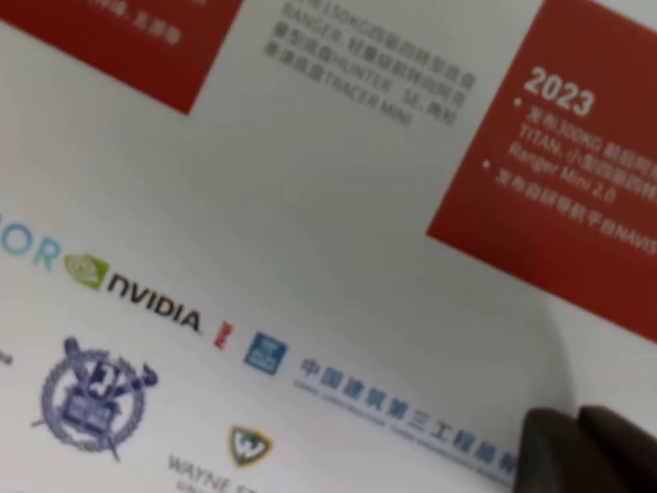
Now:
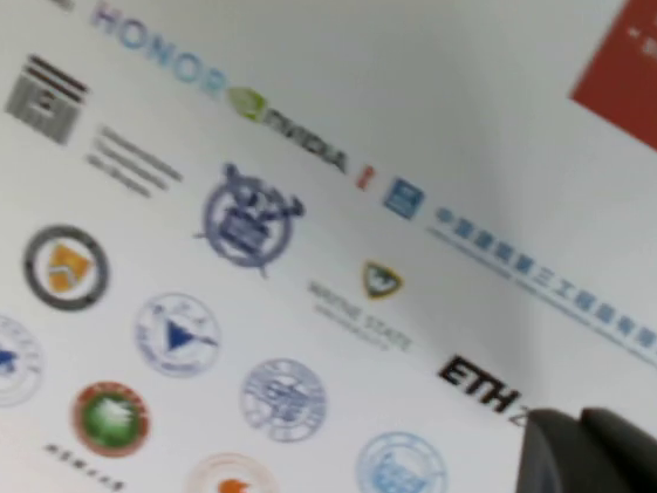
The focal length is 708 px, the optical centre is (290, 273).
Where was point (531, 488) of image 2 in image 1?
on the gripper
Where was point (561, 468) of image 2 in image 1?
on the gripper
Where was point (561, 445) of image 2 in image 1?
on the gripper
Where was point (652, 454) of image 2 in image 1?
on the gripper
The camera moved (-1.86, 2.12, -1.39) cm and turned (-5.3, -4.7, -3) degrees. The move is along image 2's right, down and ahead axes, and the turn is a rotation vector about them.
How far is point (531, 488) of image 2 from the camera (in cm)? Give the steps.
Same point in image 1: it moves with the camera, so can't triangulate
Depth ≈ 11.1 cm
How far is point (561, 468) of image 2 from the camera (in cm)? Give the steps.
Same point in image 1: it moves with the camera, so can't triangulate
Depth ≈ 9.4 cm
